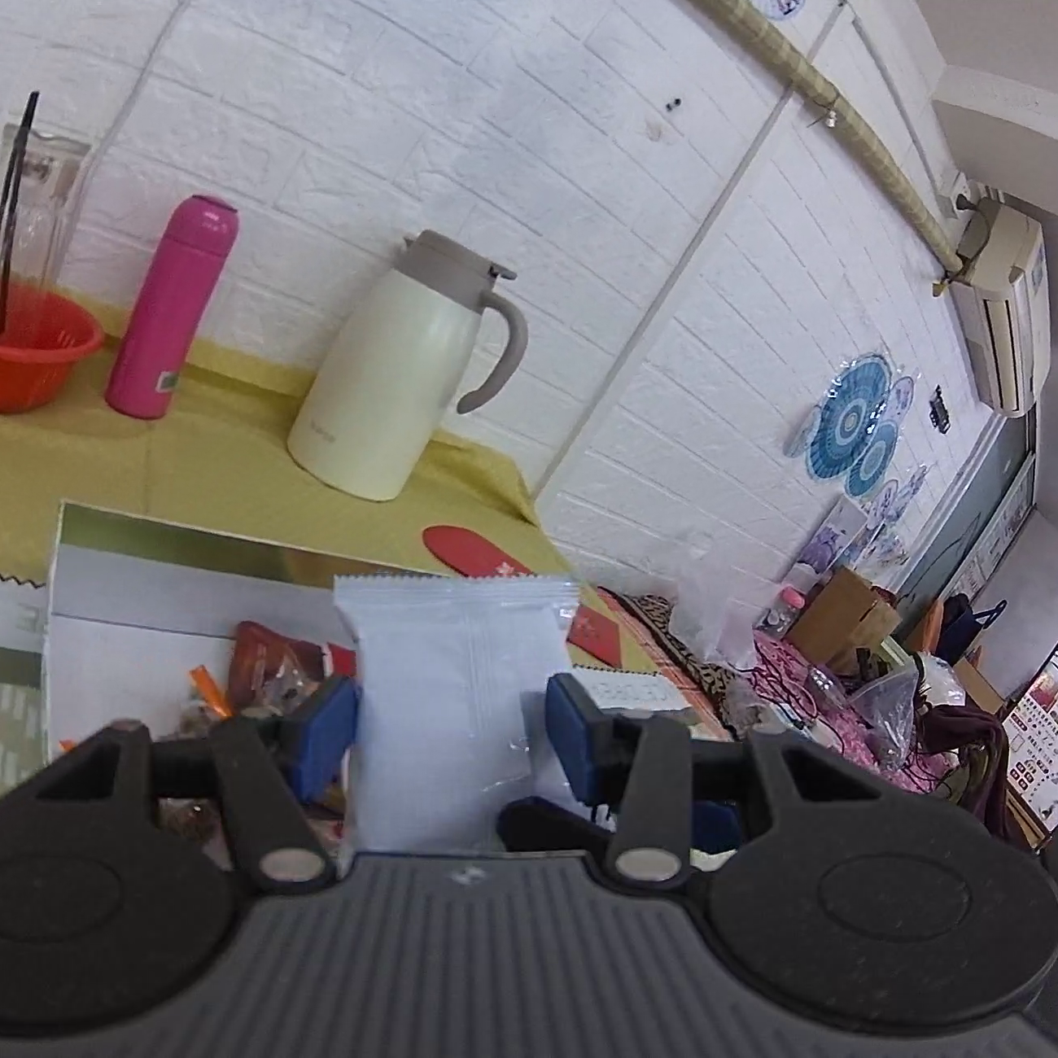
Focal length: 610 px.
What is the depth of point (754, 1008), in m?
0.038
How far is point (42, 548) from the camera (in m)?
0.278
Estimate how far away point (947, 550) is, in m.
2.031
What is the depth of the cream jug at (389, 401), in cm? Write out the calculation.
Actual size ≈ 26.0 cm
Edges: (328, 486), (492, 261)
Apparent size = √((492 − 328)² + (486 − 261)²) = 278 px
Distance from the camera = focal length × actual size / apparent size = 610 × 26.0 / 278 = 57.1 cm
